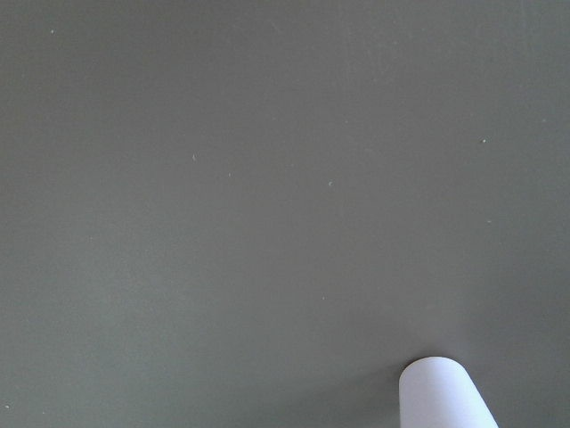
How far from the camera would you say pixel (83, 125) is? It's 11.0 inches away.
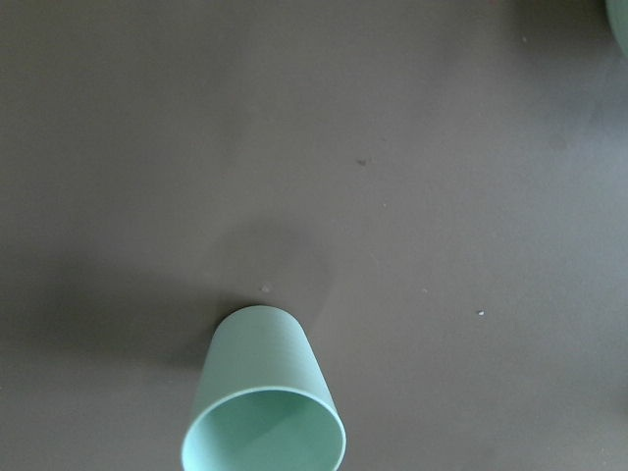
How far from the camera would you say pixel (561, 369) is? It's 13.1 inches away.
